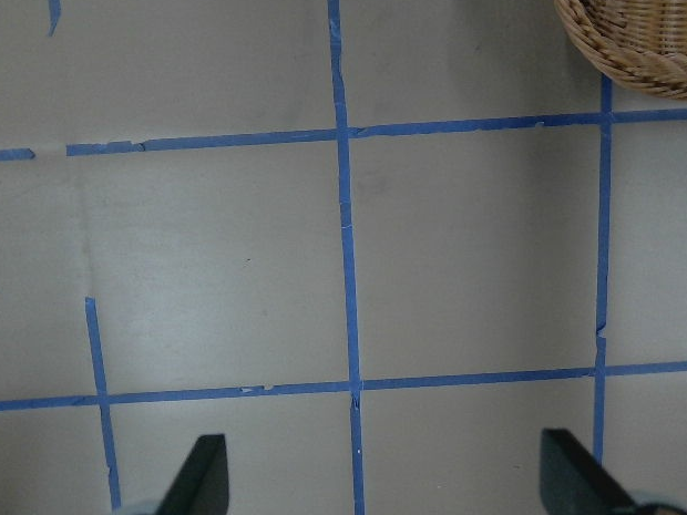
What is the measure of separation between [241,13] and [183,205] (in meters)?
0.175

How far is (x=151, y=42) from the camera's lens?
0.449 m

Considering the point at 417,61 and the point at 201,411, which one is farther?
the point at 201,411

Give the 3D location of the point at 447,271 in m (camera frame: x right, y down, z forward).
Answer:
(0.097, 0.013, 0.481)

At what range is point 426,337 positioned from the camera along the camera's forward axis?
49.1 centimetres

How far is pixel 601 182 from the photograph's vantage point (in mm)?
469

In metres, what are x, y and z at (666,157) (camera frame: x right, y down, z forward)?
(0.292, -0.090, 0.465)

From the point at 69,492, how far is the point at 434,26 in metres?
0.569

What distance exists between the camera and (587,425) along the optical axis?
50.6cm

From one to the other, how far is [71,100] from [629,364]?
573 millimetres

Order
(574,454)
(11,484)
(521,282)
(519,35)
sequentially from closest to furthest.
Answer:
1. (574,454)
2. (519,35)
3. (521,282)
4. (11,484)

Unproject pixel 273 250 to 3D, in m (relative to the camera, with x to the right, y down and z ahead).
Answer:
(-0.065, -0.006, 0.477)

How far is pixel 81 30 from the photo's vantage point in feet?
1.467

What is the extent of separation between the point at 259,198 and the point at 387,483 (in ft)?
1.010

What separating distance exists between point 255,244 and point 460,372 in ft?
0.757

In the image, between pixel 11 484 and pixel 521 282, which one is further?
pixel 11 484

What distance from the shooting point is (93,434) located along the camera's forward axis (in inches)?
19.94

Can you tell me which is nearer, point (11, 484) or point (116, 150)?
point (116, 150)

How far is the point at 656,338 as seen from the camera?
49.2 centimetres

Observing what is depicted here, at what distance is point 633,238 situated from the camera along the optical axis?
477 mm

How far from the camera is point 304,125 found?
46.0 centimetres

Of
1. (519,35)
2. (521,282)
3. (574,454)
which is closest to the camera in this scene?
(574,454)

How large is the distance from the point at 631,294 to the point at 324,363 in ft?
0.976
